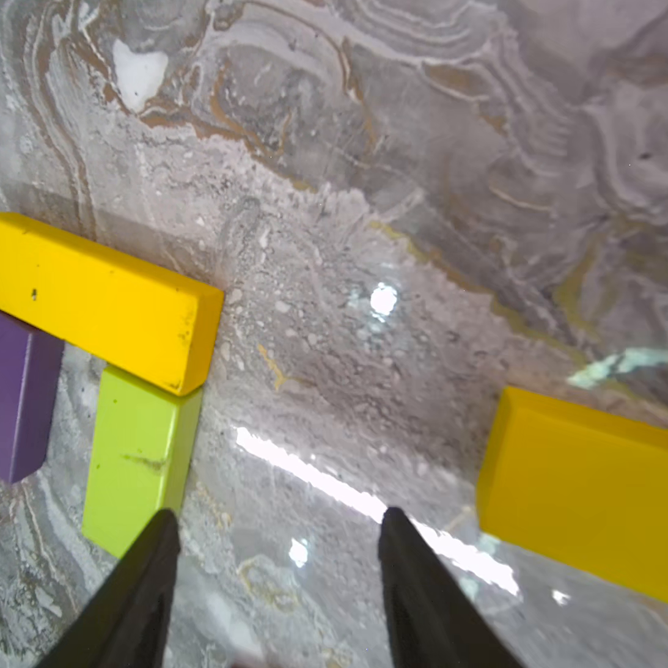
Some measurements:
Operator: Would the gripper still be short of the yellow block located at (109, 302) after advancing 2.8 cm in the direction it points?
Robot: yes
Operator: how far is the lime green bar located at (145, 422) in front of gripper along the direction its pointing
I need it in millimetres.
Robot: Roughly 35 mm.
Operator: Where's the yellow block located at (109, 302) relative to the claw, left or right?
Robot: I'd say left.
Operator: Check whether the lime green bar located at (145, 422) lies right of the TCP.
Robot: no
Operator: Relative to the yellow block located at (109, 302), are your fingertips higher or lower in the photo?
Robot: In the photo, the fingertips appear lower than the yellow block located at (109, 302).
